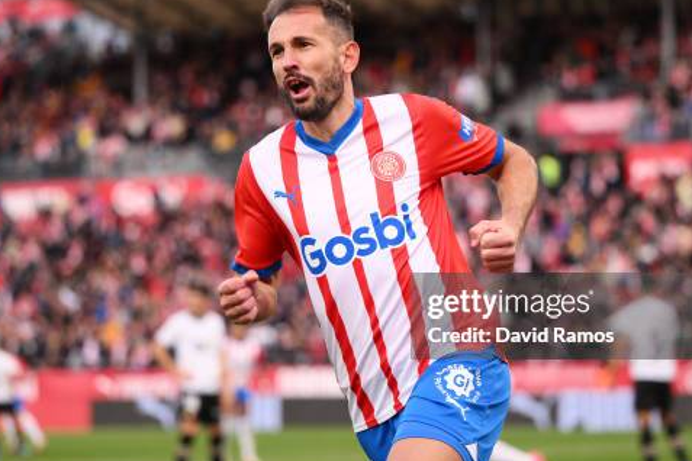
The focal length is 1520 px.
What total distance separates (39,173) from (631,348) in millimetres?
32475

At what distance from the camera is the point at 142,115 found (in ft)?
134

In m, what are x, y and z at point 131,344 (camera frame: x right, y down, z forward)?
(-4.35, 2.31, 30.79)

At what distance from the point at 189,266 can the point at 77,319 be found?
8.86ft

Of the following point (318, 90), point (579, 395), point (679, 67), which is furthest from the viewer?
point (679, 67)

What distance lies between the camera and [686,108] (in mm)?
32178

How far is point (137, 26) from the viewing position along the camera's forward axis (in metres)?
44.1

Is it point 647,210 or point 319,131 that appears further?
point 647,210

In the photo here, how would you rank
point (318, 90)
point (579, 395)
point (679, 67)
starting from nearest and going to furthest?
1. point (318, 90)
2. point (579, 395)
3. point (679, 67)

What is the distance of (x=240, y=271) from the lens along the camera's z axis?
248 inches

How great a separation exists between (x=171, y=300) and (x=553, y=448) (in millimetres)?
12169

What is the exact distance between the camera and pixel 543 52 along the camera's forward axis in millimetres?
37952

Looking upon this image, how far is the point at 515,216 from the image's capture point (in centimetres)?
578

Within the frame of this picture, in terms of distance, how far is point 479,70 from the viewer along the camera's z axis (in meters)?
38.2

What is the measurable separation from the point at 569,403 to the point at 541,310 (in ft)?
71.2

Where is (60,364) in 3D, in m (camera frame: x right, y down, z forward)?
(-5.97, 2.80, 31.76)

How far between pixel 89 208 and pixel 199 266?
643cm

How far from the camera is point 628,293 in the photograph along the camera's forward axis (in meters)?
9.71

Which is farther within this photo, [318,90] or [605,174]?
[605,174]

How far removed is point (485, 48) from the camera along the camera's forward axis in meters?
38.7

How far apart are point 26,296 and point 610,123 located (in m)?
13.7

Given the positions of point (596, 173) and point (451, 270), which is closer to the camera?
point (451, 270)

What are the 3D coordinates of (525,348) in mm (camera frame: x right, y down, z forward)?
(705, 463, 5976)
